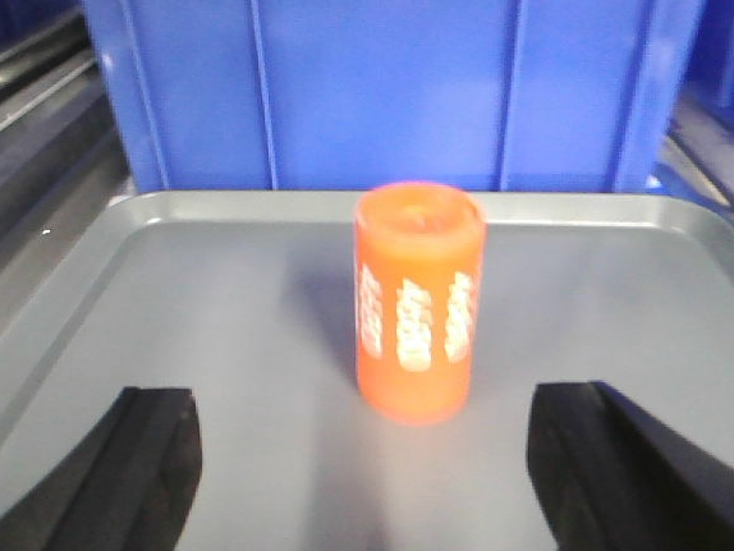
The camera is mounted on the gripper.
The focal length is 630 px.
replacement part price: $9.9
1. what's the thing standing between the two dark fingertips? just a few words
an orange cylinder with pale markings
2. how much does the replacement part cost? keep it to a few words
$9.9
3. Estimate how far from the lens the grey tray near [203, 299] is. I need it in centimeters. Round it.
Roughly 32 cm from the viewpoint.
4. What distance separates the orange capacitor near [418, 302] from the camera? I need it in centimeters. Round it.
Approximately 22 cm.
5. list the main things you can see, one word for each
cylinder, tray, gripper, wall
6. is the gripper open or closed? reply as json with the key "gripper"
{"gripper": "open"}
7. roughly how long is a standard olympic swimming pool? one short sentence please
an olympic swimming pool is 50 metres long.
